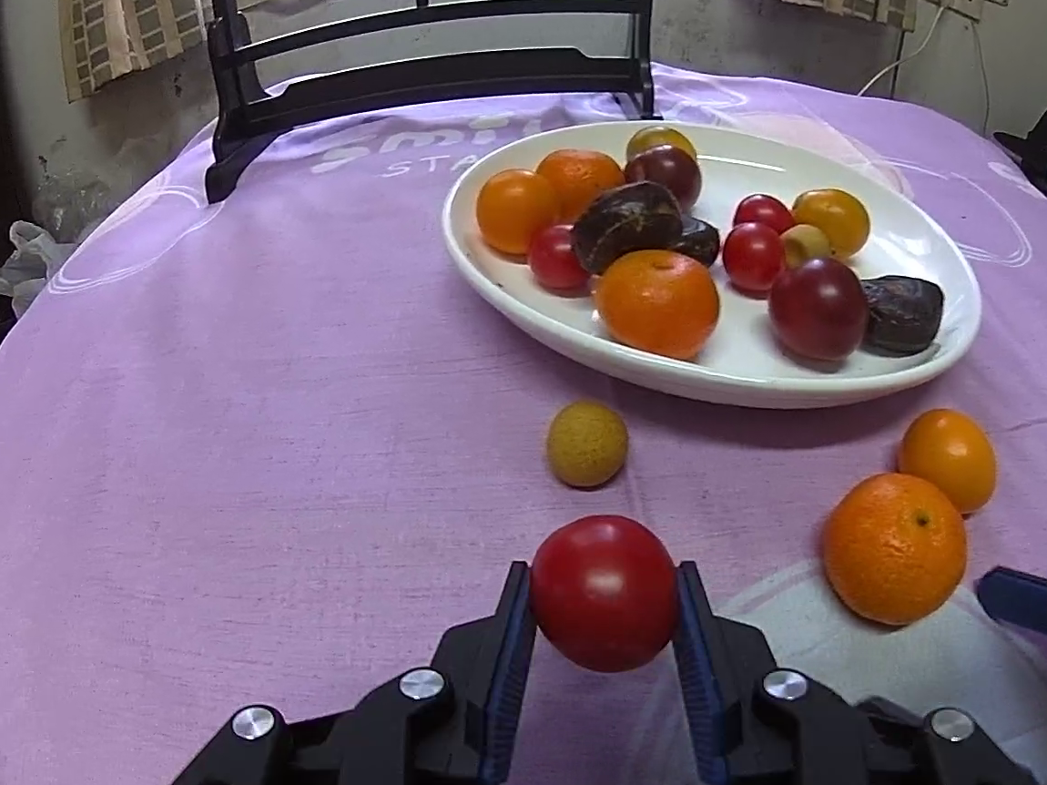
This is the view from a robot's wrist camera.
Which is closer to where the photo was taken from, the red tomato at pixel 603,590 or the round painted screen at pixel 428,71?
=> The red tomato.
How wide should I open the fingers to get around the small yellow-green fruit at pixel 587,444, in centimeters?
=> 2.5 cm.
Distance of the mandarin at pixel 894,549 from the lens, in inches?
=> 5.1 in.
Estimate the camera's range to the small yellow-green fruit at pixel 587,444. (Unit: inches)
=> 6.5 in.
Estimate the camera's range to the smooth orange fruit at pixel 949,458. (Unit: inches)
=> 6.2 in.
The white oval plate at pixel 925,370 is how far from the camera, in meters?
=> 0.165 m.
